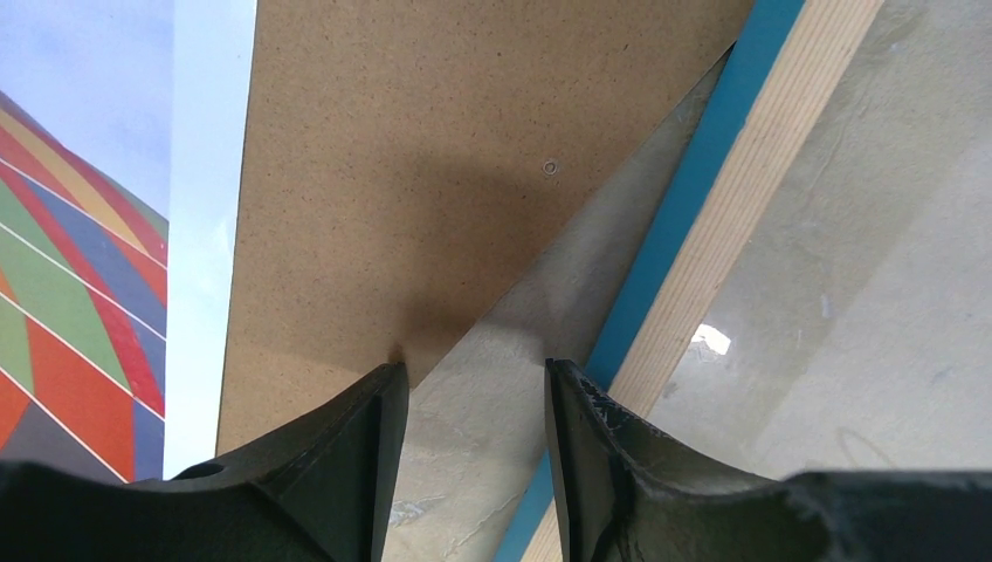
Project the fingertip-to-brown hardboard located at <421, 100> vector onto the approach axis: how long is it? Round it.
3 cm
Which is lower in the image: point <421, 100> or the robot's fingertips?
the robot's fingertips
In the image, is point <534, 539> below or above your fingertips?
below
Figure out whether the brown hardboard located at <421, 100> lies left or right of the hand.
left
